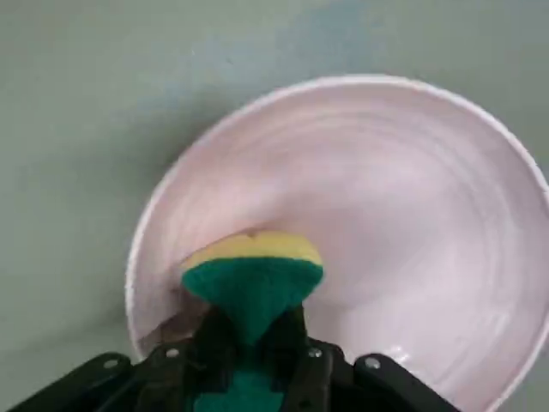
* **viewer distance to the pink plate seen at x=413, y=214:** 16.4 cm
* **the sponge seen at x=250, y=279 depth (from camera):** 13.2 cm
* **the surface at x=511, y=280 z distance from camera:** 16.4 cm
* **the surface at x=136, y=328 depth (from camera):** 14.8 cm
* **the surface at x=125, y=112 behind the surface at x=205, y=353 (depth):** 3.9 cm
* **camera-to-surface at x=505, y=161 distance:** 14.2 cm
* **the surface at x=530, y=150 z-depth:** 16.4 cm
